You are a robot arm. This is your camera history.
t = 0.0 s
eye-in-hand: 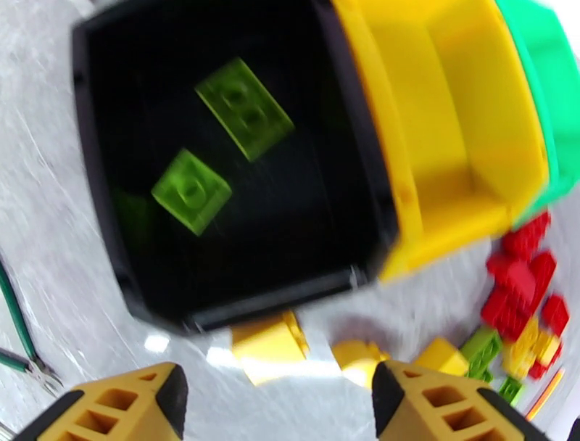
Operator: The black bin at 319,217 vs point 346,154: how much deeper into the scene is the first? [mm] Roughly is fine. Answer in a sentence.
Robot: Along the optical axis, the black bin at 319,217 is offset behind point 346,154 by 63 mm.
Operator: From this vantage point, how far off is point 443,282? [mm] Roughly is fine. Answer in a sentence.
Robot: Looking through the camera, point 443,282 is about 215 mm away.
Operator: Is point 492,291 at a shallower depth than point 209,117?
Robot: no
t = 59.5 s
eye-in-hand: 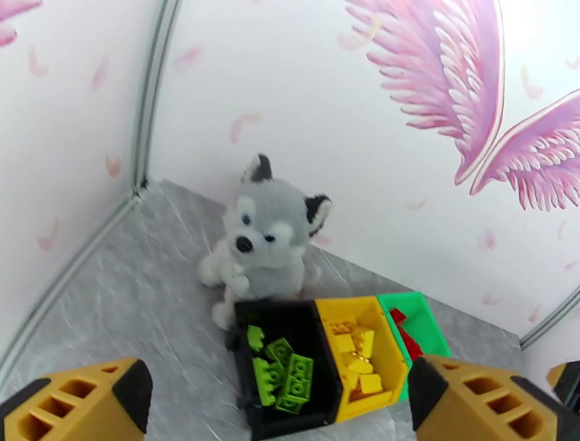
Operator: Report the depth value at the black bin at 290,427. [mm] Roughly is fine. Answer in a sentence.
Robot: In this image, the depth of the black bin at 290,427 is roughly 319 mm.
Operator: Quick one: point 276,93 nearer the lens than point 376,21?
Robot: no
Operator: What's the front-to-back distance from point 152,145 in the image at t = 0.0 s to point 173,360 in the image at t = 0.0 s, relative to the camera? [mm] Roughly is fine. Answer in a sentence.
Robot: Compared with point 152,145 in the image at t = 0.0 s, point 173,360 in the image at t = 0.0 s is farther from the lens by 27 mm.
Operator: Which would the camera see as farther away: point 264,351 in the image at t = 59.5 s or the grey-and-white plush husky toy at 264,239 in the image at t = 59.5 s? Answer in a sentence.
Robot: Checking point 264,351 in the image at t = 59.5 s against the grey-and-white plush husky toy at 264,239 in the image at t = 59.5 s, the farther from the camera turns out to be point 264,351 in the image at t = 59.5 s.
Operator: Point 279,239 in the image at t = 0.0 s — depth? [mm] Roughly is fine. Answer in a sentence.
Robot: Point 279,239 in the image at t = 0.0 s lies at roughly 194 mm from the camera.
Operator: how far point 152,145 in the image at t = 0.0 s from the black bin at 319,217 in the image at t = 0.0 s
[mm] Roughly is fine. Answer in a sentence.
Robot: Point 152,145 in the image at t = 0.0 s and the black bin at 319,217 in the image at t = 0.0 s are 116 mm apart.
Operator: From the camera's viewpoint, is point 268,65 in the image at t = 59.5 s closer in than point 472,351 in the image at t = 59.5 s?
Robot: yes
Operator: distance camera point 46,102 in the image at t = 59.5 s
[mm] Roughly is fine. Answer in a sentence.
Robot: Relative to the camera, point 46,102 in the image at t = 59.5 s sits at a depth of 272 mm.
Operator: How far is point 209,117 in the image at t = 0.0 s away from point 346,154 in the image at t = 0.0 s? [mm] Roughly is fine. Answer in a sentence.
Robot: The segment joining point 209,117 in the image at t = 0.0 s and point 346,154 in the image at t = 0.0 s has a length of 95 mm.
